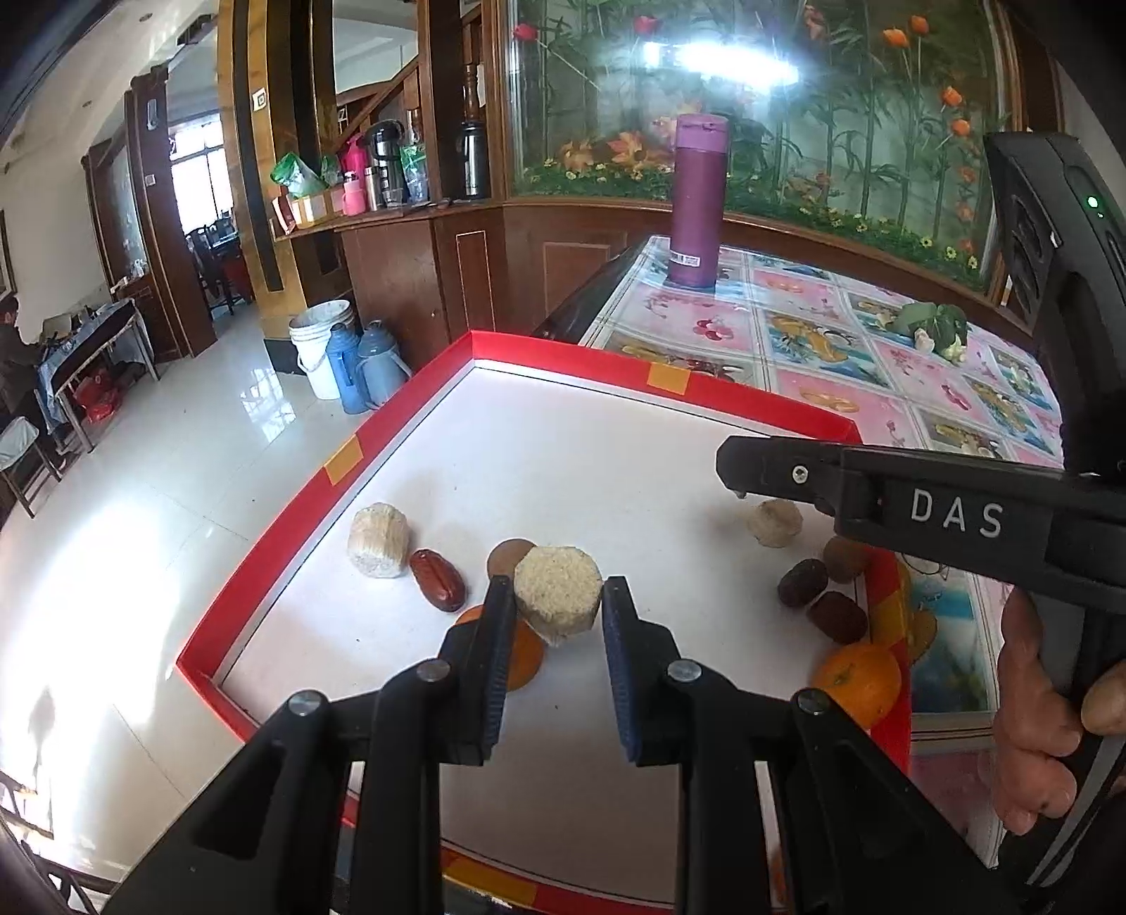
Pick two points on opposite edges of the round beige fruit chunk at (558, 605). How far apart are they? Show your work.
Actual size ≈ 2.8 cm
Edges: (558, 546), (558, 642)
Size in pixels = 642 − 546 = 96 px
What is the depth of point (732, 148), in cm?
97.5
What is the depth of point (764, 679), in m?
0.14
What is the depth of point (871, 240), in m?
0.96
